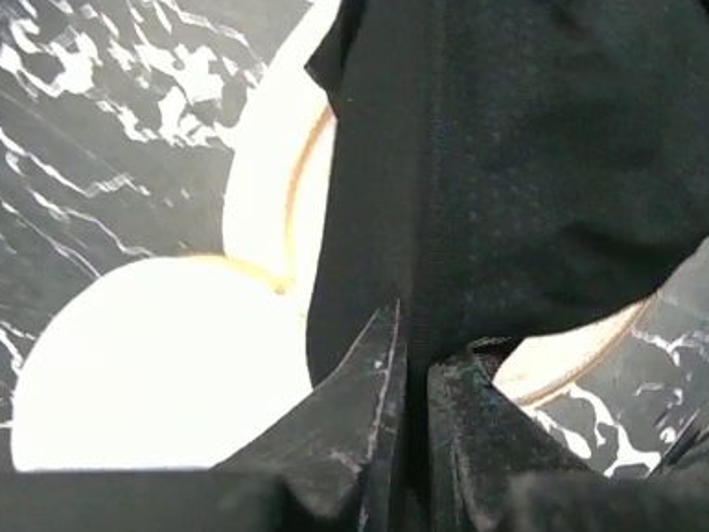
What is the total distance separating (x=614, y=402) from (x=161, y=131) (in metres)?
0.237

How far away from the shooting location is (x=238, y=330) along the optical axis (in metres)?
0.341

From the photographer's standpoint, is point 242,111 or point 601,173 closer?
point 601,173

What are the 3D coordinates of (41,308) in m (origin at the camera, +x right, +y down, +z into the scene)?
(-0.135, 0.018, 0.362)

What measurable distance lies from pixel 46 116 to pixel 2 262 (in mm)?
66

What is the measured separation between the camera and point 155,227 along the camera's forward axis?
360mm

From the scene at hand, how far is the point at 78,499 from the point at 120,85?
0.350 meters

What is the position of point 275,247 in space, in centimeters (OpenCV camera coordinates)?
(-3.0, -0.8, 32.0)

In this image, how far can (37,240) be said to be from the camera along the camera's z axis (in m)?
0.362

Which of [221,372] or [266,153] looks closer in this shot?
[266,153]

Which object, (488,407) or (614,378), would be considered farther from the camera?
(614,378)

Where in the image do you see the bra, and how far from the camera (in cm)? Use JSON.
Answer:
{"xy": [529, 91], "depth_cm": 13.8}

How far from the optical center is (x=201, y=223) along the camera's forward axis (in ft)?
1.181

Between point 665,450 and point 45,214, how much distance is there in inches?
11.71

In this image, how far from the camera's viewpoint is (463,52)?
135 mm

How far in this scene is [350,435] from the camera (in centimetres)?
8.8

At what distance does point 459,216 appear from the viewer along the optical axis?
0.431ft

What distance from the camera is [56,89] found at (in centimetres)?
36.1
